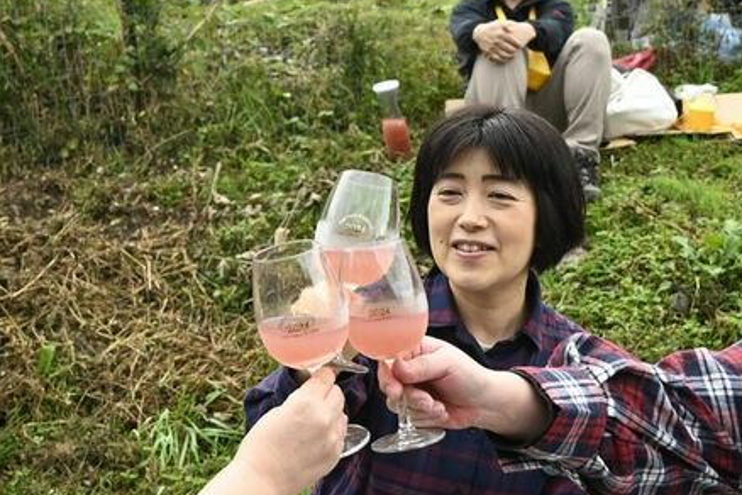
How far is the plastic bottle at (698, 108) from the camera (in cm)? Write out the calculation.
Edges: (698, 84), (698, 133)
Physical size ≈ 25.8 cm
Apparent size = 133 − 84 = 49 px
Focal length ≈ 1330 px
Depth = focal length × physical size / apparent size = 1330 × 25.8 / 49 = 700.3 cm
